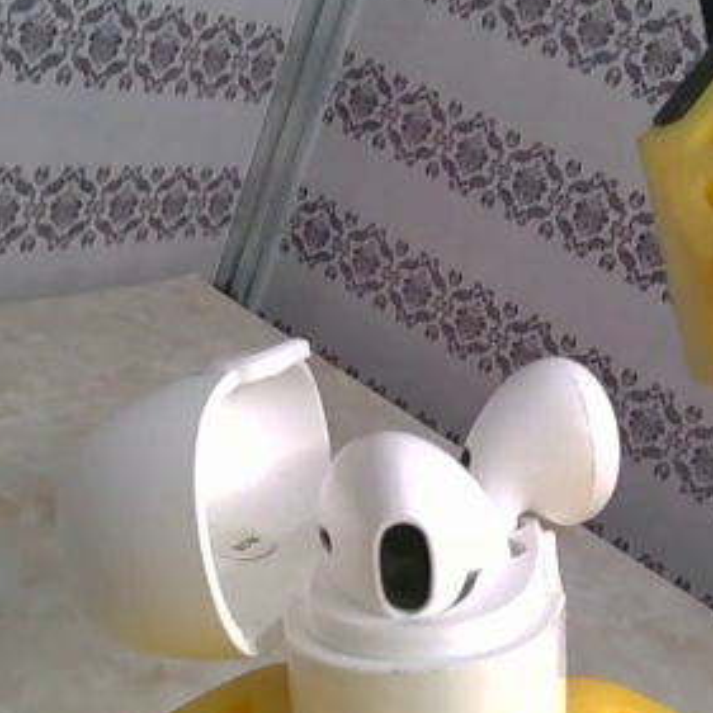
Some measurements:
Q: Would the earbud at (412, 529) have to shift right in the image to move horizontally toward the lid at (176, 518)?
A: No.
Q: If this photo were rotated 90 degrees counterclockwise, would the lid end up nearer the top or bottom?
A: Bottom.
